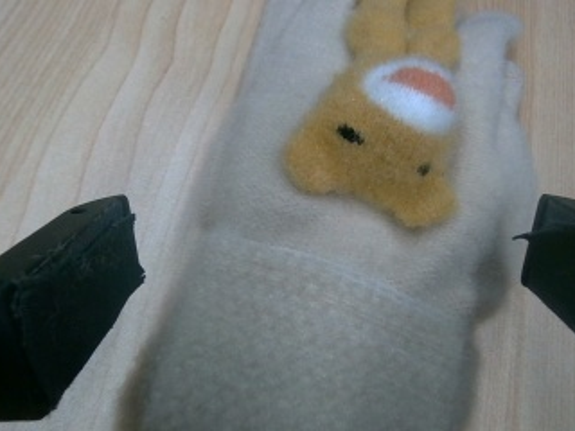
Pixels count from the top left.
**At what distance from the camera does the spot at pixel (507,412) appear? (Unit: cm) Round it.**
About 11 cm

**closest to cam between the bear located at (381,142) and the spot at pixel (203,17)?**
The bear located at (381,142)

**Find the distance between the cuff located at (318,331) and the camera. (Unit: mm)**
About 78 mm

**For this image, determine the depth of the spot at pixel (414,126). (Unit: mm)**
About 79 mm

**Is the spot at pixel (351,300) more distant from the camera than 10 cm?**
No

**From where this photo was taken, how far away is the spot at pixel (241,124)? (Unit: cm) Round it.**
About 10 cm

